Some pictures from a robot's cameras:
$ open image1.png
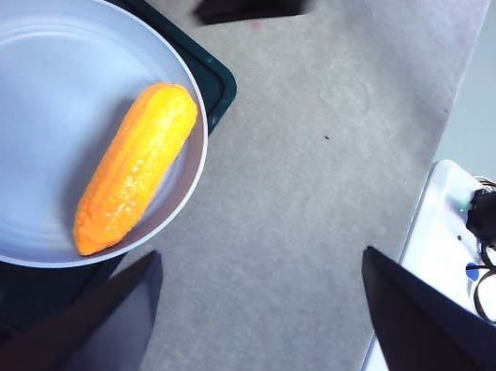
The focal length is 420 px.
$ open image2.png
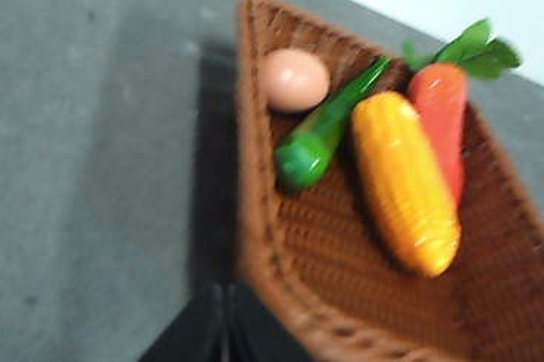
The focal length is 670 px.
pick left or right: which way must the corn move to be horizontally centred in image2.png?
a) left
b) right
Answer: a
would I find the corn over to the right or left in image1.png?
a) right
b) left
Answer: b
